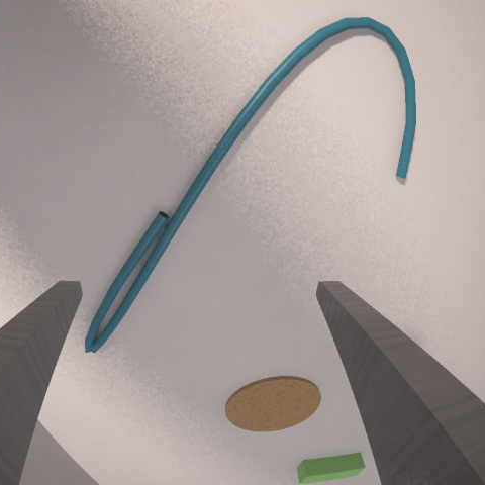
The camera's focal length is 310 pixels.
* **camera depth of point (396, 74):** 137 millimetres
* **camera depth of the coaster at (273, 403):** 251 millimetres
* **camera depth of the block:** 303 millimetres
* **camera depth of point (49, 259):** 195 millimetres
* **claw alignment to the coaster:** 66 millimetres right, then 185 millimetres down
